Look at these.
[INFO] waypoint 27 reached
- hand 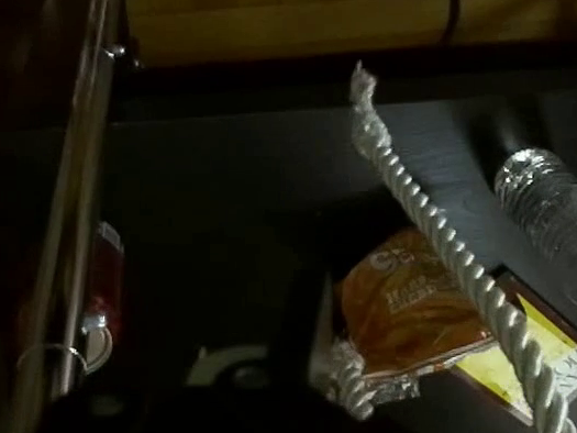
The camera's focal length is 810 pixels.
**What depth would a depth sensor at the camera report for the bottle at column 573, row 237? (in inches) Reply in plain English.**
It's about 21.8 inches away.

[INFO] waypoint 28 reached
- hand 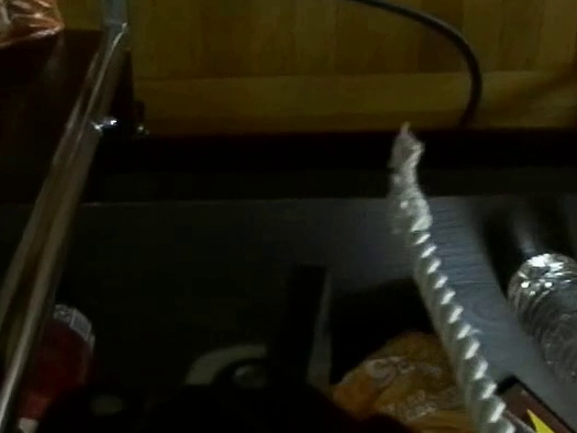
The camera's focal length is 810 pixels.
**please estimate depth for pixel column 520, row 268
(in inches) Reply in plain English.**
Estimated at 23.5 inches.

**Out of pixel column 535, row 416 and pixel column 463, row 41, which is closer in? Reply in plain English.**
That's pixel column 535, row 416.

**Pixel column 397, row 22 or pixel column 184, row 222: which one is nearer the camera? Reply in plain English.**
Pixel column 184, row 222 is in front.

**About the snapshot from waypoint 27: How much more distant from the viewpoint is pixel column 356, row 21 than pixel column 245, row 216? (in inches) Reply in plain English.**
That's about 15.1 inches.

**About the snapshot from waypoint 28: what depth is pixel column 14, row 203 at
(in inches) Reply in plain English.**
It's roughly 21.6 inches from the lens.

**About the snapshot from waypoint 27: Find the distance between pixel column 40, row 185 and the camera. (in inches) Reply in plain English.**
That's 23.9 inches.

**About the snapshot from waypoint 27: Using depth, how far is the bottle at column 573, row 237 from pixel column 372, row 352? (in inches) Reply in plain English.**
roughly 6.7 inches

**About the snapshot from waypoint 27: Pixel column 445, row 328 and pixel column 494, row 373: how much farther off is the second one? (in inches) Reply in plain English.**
Pixel column 494, row 373 is 5.8 inches farther back.

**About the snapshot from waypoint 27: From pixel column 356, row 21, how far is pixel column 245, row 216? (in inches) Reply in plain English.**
I get 18.7 inches.

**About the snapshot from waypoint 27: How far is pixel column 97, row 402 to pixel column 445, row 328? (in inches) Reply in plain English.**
It comes to 20.1 inches.

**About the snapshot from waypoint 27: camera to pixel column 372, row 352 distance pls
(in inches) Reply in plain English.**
Looks like 23.7 inches.

